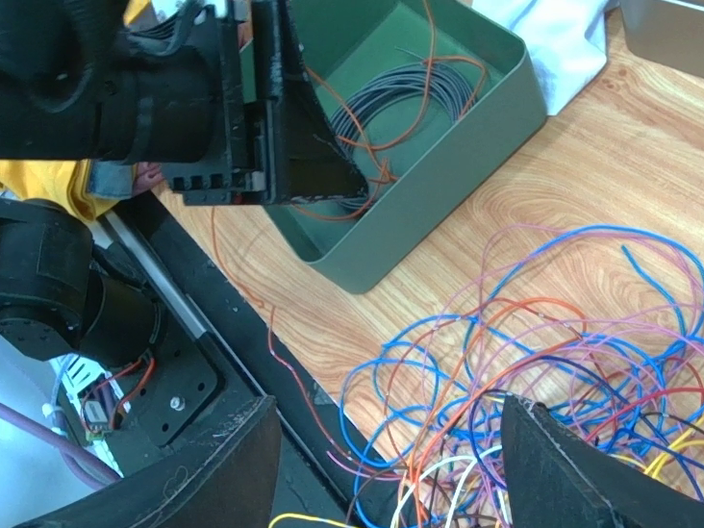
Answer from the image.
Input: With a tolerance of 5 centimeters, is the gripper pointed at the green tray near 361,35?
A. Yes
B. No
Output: B.
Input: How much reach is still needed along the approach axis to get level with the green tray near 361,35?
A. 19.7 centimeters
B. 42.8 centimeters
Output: B.
